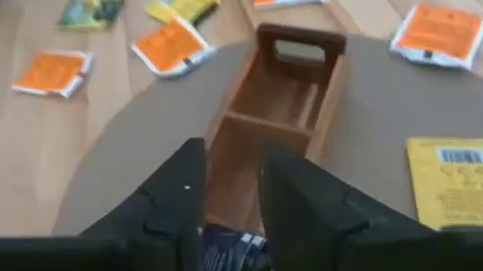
How far laterally do the gripper fingers have to travel to be aligned with the yellow sachet near <469, 193>?
a. left 17 centimetres
b. right 17 centimetres
Answer: b
How far in front of the end effector tip, along its axis, is the wooden tray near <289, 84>?
a. 10 centimetres
b. 22 centimetres
c. 5 centimetres
d. 2 centimetres
Answer: b
From the wrist camera's point of view, how high or low is the yellow sachet near <469, 193> relative to the gripper's aim?
a. up 10 centimetres
b. down 10 centimetres
Answer: b
Tell me the sideways distance I'd have to cover to line up with the wooden tray.
a. left 7 centimetres
b. right 7 centimetres
Answer: b
Quick check: fingertips to the yellow sachet near <469, 193>, along the approach axis, how far?
a. 3 centimetres
b. 12 centimetres
c. 7 centimetres
Answer: b
